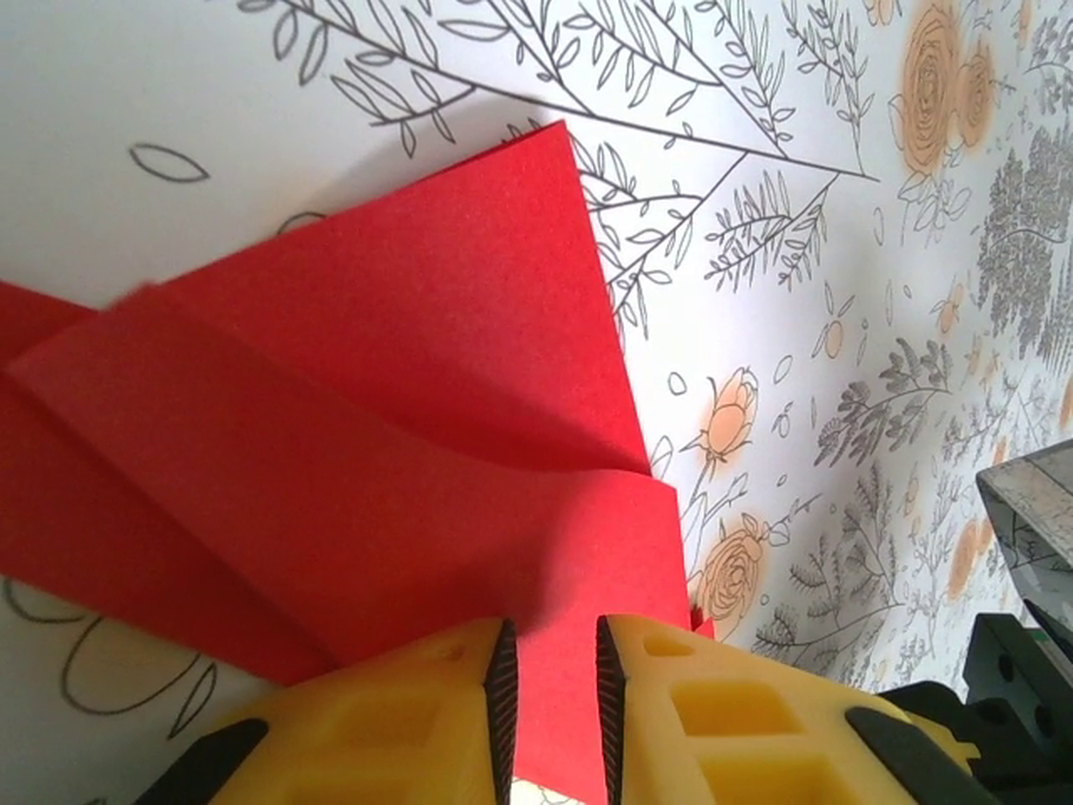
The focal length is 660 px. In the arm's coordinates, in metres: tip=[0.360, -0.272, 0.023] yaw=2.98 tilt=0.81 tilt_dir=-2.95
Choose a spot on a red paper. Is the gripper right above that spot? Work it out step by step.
Red paper: pixel (386, 537)
Where the gripper would land: (532, 630)
Offset right in the picture ≈ -0.023 m
Offset up in the picture ≈ 0.022 m
Picture right, in the arm's axes = (cos(yaw), sin(yaw)) = (cos(2.98), sin(2.98)) = (-0.987, 0.161)
Picture up, in the arm's axes = (-sin(yaw), cos(yaw)) = (-0.161, -0.987)
Move = offset right * picture right + offset up * picture up = -0.023 * (-0.987, 0.161) + 0.022 * (-0.161, -0.987) = (0.019, -0.025) m
New position = tip + move = (0.360, -0.272) + (0.019, -0.025) = (0.379, -0.297) m
Distance to move = sqrt(0.019^2 + (-0.025)^2) = 0.031 m
Lined up (within 0.02 m)? 0.031 >= 0.02, so no
